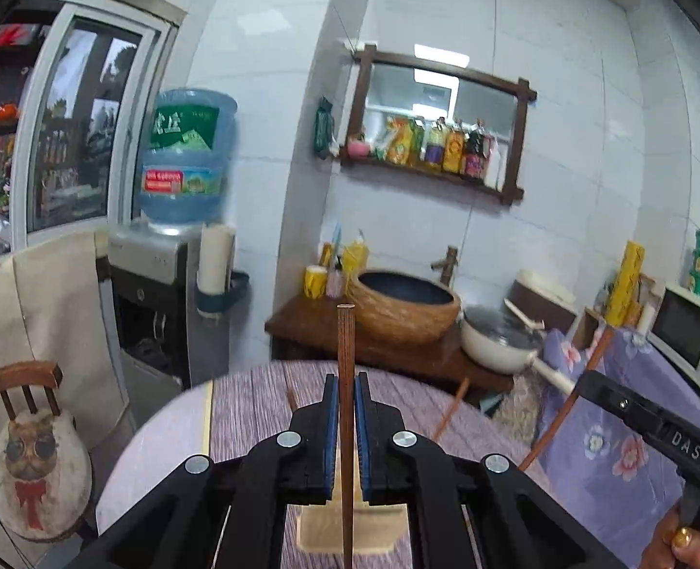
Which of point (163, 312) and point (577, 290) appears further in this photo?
point (577, 290)

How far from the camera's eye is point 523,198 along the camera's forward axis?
1032 millimetres

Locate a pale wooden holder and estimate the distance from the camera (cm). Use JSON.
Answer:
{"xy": [373, 530], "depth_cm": 24.4}

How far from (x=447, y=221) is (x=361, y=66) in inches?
29.36

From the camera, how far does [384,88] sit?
1.03 meters

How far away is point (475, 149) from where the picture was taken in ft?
3.05

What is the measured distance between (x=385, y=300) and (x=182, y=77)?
106.5 centimetres

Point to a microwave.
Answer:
(685, 330)

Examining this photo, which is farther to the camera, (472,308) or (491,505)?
(472,308)

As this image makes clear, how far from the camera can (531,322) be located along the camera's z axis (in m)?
0.79

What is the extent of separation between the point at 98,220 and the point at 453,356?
1.19 metres

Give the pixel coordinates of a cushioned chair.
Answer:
[36,461]

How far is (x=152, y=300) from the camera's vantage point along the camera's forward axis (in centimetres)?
68.1

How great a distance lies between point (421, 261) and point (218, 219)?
783mm

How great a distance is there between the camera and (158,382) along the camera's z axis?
74.4 centimetres

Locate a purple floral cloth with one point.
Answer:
(603, 442)

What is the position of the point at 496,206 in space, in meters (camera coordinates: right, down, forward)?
(0.589, -0.323, 1.067)

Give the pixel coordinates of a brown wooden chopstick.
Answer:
[346,340]

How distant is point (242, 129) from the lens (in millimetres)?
789

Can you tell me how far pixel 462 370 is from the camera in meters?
0.79

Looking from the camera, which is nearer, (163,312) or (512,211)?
(163,312)

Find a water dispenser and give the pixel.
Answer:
[186,161]

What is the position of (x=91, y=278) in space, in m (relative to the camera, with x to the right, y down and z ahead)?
(-0.774, -0.037, 0.639)
